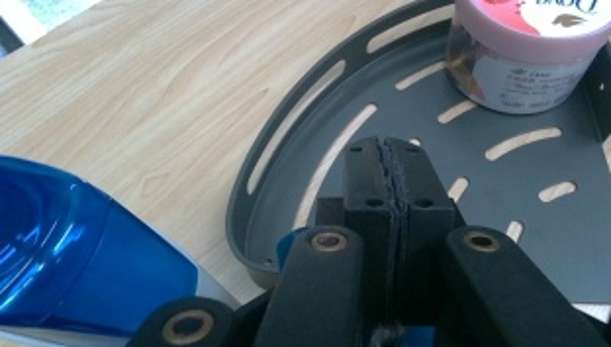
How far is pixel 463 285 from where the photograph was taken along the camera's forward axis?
6.6 cm

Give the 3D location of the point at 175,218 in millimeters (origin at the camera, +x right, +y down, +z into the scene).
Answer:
(-79, 27, 269)

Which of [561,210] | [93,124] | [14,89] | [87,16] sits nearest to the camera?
[561,210]

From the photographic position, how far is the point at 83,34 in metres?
0.36

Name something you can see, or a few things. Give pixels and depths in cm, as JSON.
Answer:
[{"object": "dark slotted tray", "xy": [531, 220], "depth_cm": 24.0}, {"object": "pink-lidded jar", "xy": [531, 22], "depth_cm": 22.3}]

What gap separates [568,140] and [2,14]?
1576 millimetres

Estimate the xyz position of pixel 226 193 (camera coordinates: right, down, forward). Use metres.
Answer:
(-0.049, 0.012, 0.274)

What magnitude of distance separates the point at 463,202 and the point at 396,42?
5.20 inches

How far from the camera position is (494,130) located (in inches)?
10.72

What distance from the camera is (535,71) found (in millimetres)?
237

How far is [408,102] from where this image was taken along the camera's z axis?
0.29 metres

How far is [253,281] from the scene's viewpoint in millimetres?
241

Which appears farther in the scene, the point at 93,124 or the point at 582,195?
the point at 93,124

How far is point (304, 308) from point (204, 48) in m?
0.32

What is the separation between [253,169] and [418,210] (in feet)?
0.57

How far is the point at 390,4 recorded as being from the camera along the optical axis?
0.34 m

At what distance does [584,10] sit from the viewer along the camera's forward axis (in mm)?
222

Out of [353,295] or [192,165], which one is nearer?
[353,295]
